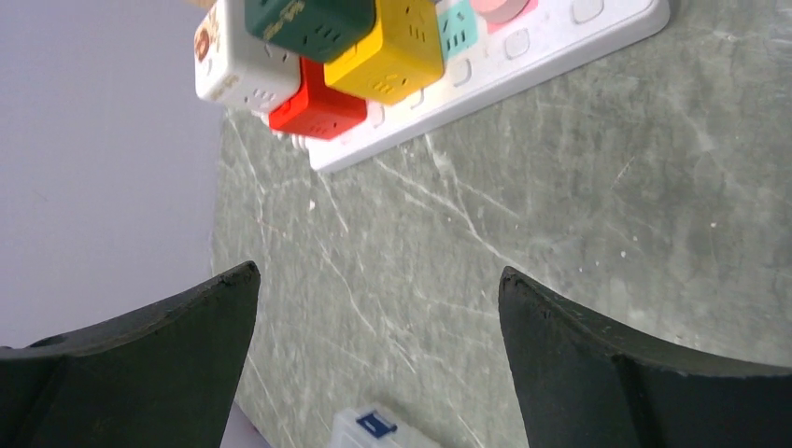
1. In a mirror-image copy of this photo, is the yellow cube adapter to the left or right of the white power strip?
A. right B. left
A
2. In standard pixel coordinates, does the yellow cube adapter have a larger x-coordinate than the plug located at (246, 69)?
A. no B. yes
B
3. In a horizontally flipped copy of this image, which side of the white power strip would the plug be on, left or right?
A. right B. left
A
